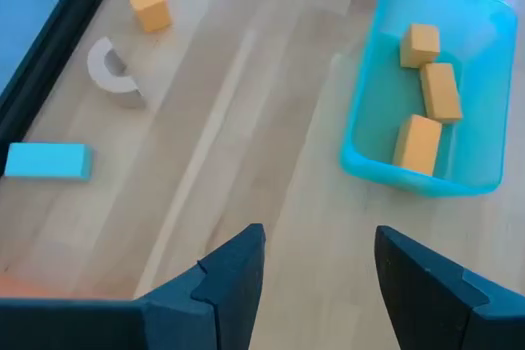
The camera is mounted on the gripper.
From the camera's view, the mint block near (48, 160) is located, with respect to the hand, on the left.
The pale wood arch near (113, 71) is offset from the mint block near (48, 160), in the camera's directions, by 4.4 centimeters right, 8.5 centimeters up and 2.3 centimeters forward.
